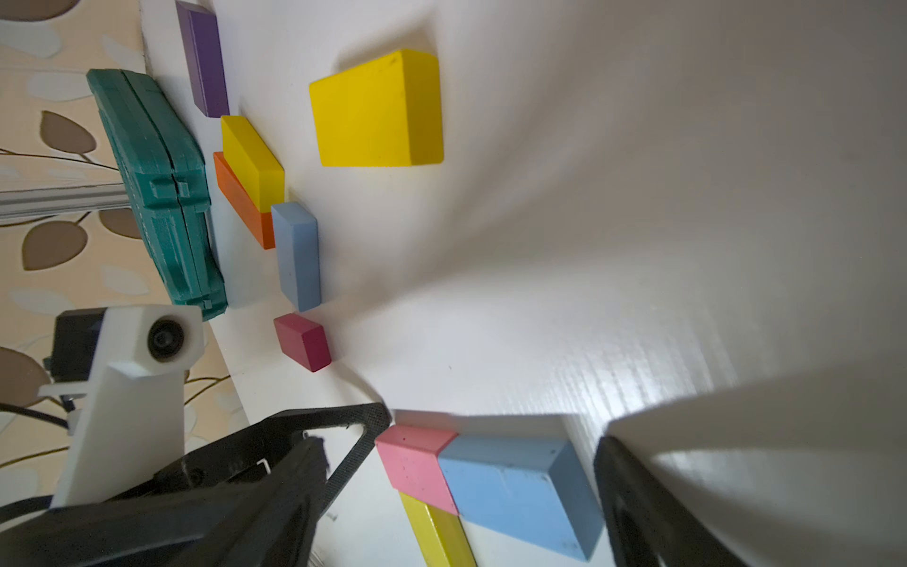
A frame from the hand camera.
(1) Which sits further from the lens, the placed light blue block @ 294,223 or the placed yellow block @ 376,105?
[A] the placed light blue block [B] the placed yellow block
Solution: A
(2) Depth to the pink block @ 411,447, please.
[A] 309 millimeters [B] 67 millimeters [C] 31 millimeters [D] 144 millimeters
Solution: D
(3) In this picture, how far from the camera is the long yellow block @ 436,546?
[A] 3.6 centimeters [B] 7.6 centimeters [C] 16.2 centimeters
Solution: C
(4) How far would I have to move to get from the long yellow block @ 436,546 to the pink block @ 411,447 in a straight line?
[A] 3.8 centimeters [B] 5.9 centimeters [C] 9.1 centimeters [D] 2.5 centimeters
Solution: B
